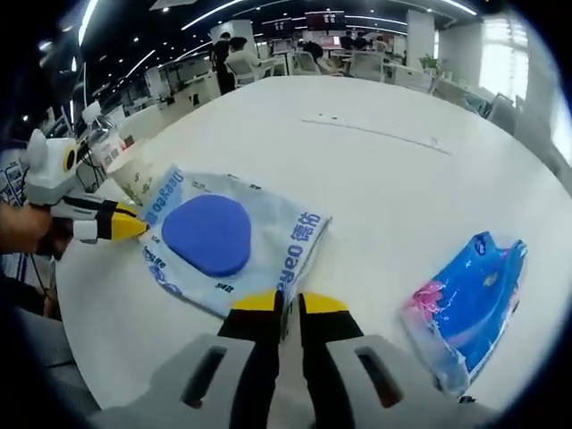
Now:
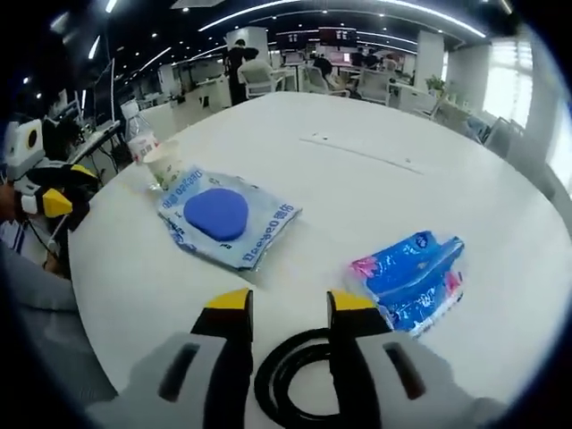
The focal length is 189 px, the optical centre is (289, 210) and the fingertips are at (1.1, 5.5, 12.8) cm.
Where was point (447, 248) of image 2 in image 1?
[513, 255]
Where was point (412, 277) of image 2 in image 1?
[486, 303]
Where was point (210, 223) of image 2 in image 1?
[199, 250]
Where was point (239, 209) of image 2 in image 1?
[238, 225]
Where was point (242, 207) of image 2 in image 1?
[242, 222]
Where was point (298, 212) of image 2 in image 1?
[327, 223]
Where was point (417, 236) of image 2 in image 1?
[475, 240]
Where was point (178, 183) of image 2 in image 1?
[154, 196]
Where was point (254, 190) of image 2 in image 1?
[255, 193]
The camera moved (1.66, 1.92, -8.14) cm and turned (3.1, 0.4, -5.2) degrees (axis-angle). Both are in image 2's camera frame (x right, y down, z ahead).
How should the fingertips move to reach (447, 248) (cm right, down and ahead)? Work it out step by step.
Same point in image 1: (513, 255)
Lens distortion: too large to triangulate
Depth by eye: about 14.1 cm
Right of the camera: about 16.3 cm
Down from the camera: about 3.9 cm
Offset = (right, down, depth) - fingertips = (16.3, 3.9, 14.1) - (1.1, 5.5, 12.8) = (15.2, -1.6, 1.3) cm
Would the fingertips close on that exact spot? no
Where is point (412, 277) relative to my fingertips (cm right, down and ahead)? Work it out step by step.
Same point in image 1: (486, 303)
Lens distortion: too large to triangulate
Depth by eye: about 14.2 cm
Right of the camera: about 11.5 cm
Down from the camera: about 6.3 cm
Offset = (right, down, depth) - fingertips = (11.5, 6.3, 14.2) - (1.1, 5.5, 12.8) = (10.4, 0.8, 1.4) cm
Would the fingertips close on that exact spot? no
